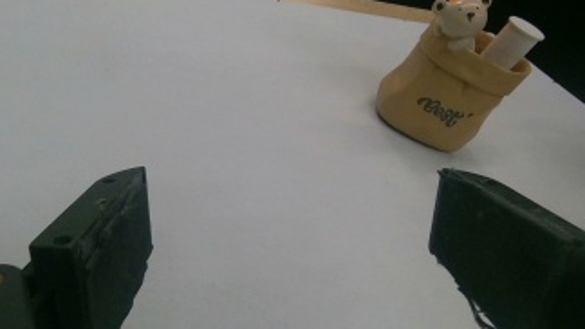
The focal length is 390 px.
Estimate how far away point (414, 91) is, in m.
0.291
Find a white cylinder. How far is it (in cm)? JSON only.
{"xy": [517, 37], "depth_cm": 26.9}
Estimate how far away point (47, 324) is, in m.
0.065
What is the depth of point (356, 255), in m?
0.214
